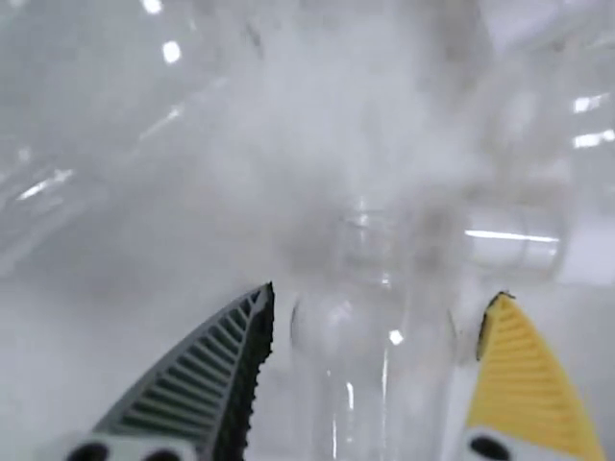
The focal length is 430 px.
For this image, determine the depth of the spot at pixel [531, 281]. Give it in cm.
13.3 centimeters from the camera.

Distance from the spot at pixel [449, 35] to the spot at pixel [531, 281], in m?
I'd say 0.077 meters.

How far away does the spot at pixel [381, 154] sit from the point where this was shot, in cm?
Its depth is about 11.7 centimeters.

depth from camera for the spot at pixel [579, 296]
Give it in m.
About 0.135 meters.

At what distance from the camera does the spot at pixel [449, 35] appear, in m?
Maybe 0.106 meters.

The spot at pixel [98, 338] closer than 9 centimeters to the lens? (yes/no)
no

